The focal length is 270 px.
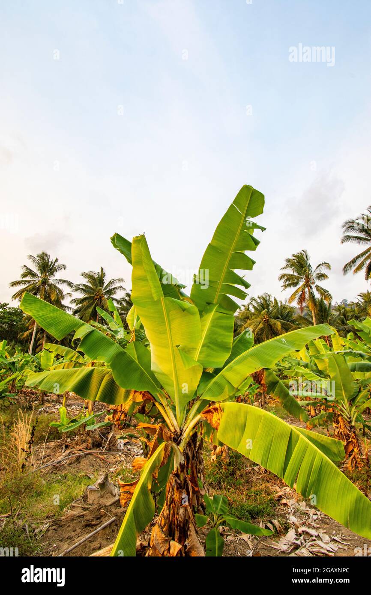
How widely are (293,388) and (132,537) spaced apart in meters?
5.73

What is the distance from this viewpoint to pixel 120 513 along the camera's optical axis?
13.5 ft

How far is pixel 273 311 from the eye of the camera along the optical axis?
106 ft

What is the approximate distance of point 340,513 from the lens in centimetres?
228

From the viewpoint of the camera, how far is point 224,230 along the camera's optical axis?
132 inches

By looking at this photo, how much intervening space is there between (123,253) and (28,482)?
15.7 ft

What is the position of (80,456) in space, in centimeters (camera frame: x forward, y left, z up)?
(654, 255, -388)

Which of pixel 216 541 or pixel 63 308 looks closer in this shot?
pixel 216 541

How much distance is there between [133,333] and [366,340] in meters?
5.17

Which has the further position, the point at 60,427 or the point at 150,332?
the point at 60,427

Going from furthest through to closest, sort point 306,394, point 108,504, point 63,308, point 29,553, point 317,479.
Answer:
point 63,308 > point 306,394 > point 108,504 > point 29,553 > point 317,479

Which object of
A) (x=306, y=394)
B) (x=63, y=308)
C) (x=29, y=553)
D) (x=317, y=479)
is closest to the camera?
(x=317, y=479)

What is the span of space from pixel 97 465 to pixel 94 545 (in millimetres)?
2987

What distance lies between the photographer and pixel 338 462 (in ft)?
20.3

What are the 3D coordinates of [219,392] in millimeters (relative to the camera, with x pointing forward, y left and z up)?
(2793, -350, -988)

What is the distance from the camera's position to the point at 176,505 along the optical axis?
101 inches

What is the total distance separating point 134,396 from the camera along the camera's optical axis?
312cm

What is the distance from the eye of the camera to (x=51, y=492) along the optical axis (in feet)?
15.8

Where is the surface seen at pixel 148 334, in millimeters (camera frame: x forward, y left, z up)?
(2836, 392, -392)

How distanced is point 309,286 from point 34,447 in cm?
2930

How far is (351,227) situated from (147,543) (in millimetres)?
27077

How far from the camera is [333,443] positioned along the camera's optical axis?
2971 millimetres

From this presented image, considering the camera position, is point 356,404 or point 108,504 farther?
point 356,404
